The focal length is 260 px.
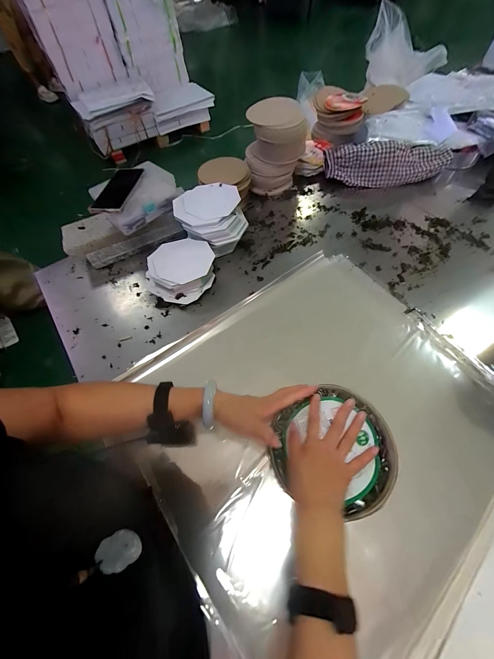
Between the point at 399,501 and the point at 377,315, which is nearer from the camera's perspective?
the point at 399,501

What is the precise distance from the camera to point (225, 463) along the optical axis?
562 millimetres

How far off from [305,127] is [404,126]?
0.427 metres

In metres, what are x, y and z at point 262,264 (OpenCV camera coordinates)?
(0.042, -0.169, 0.690)

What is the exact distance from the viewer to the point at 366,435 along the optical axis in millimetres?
418

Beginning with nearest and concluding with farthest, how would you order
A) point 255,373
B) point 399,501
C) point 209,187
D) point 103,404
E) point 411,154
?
point 103,404 → point 399,501 → point 255,373 → point 209,187 → point 411,154

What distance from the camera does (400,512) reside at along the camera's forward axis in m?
0.399

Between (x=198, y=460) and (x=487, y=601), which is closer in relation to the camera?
(x=487, y=601)

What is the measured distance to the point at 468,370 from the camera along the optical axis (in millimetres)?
503

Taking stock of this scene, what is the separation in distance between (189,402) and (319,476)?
0.684ft

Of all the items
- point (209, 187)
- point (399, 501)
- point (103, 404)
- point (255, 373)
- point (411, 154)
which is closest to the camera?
point (103, 404)

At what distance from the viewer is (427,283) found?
636 millimetres

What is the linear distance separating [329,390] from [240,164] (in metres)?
0.720

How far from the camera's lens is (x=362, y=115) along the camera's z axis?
868mm

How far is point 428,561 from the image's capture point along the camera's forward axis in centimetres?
36.0

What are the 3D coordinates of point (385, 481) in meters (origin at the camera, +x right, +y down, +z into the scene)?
(0.202, 0.221, 0.384)

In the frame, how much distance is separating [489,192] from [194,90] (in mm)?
2127

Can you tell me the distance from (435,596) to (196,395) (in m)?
0.407

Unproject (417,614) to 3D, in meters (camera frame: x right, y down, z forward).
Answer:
(0.216, 0.362, 0.335)

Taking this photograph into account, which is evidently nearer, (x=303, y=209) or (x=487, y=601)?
(x=487, y=601)

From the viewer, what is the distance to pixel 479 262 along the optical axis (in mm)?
651

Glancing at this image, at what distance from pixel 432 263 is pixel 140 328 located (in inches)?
28.86

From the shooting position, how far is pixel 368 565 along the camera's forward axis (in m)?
0.373
